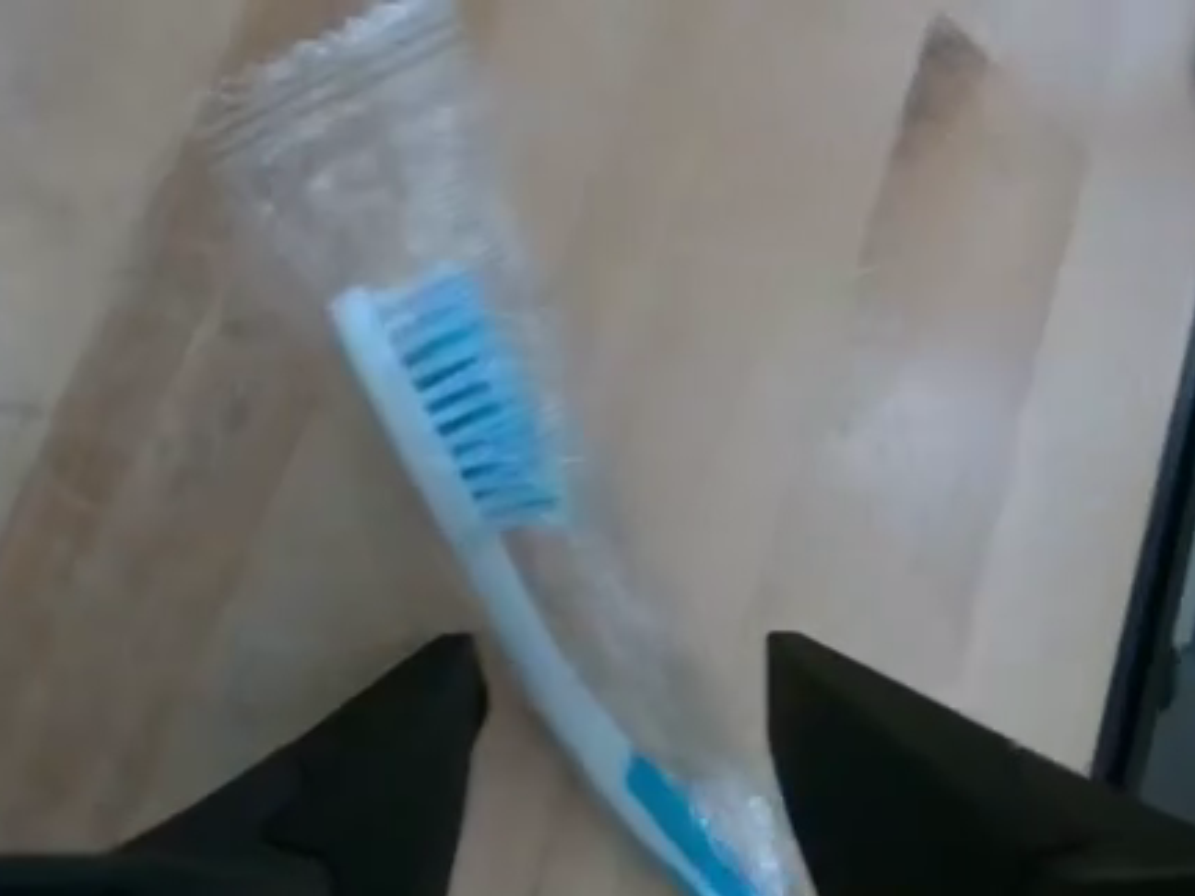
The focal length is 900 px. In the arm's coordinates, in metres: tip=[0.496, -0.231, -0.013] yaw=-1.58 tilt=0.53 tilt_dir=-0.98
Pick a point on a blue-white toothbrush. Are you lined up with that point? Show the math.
Blue-white toothbrush: at (452, 396)
Where the gripper would land: (579, 651)
Offset right in the picture ≈ -0.017 m
Offset up in the picture ≈ 0.033 m
Picture right, in the arm's axes = (cos(yaw), sin(yaw)) = (cos(-1.58), sin(-1.58)) = (-0.009, -1.000)
Picture up, in the arm's axes = (-sin(yaw), cos(yaw)) = (1.000, -0.009)
Move = offset right * picture right + offset up * picture up = -0.017 * (-0.009, -1.000) + 0.033 * (1.000, -0.009) = (0.033, 0.017) m
New position = tip + move = (0.496, -0.231) + (0.033, 0.017) = (0.529, -0.214) m
Length of the move = sqrt(0.033^2 + 0.017^2) = 0.037 m
Lined up (within 0.02 m)? 0.037 >= 0.02, so no
